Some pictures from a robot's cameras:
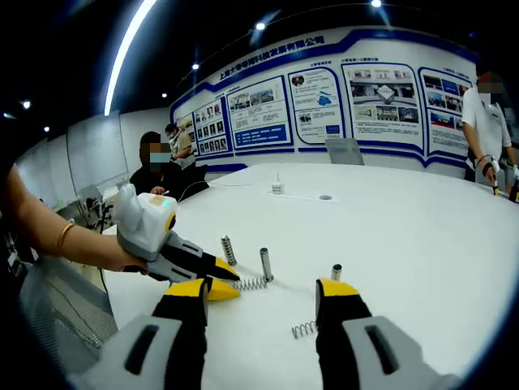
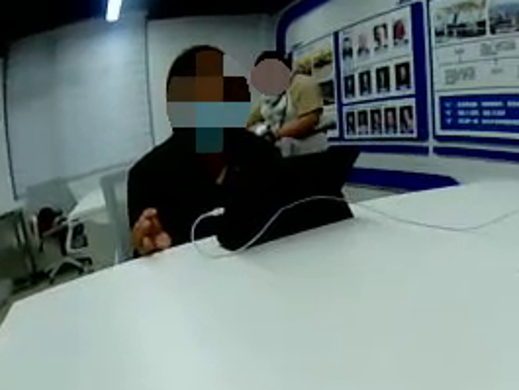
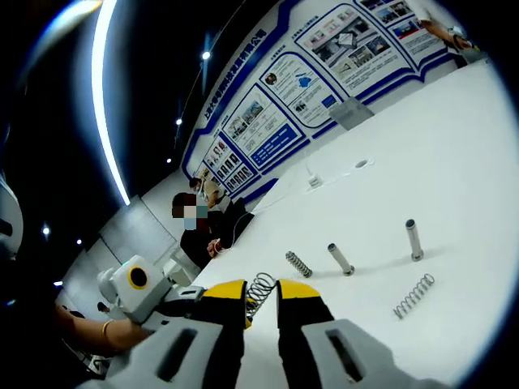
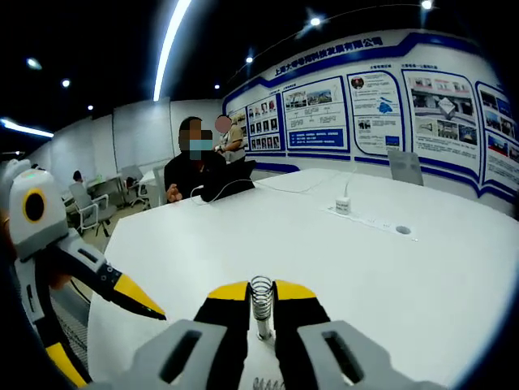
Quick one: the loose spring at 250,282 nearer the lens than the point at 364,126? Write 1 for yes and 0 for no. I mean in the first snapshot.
1
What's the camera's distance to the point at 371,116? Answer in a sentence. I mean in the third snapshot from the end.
The point at 371,116 has a depth from the camera of 3.42 m.
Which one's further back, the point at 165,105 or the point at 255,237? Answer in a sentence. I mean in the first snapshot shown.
Between the point at 255,237 and the point at 165,105, the one that lies farther from the camera is the point at 165,105.
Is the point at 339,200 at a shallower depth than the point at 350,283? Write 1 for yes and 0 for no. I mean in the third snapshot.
0
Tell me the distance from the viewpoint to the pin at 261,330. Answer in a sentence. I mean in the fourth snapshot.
From the lens, the pin at 261,330 is about 0.13 m away.
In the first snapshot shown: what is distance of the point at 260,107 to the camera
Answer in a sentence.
From the lens, the point at 260,107 is about 2.38 m away.
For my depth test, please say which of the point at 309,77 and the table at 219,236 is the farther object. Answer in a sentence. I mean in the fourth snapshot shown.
Looking at the point at 309,77 and the table at 219,236, the one further back is the point at 309,77.
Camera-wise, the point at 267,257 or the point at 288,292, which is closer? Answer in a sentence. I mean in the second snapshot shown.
Comparing the point at 267,257 with the point at 288,292, the nearer to the camera is the point at 288,292.
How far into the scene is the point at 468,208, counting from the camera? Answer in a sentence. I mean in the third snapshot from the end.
Seen from the camera, the point at 468,208 lies at a depth of 0.67 m.
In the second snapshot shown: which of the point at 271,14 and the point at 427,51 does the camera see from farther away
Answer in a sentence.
In terms of distance to the camera, between the point at 271,14 and the point at 427,51 the larger belongs to the point at 271,14.
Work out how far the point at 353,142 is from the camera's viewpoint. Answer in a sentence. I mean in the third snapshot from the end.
The distance between the camera and the point at 353,142 comes out to 3.74 m.
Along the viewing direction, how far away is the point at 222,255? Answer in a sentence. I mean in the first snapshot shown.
The z-distance from the camera to the point at 222,255 is 0.32 m.
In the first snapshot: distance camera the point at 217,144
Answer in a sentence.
The camera sees the point at 217,144 at a depth of 3.26 m.
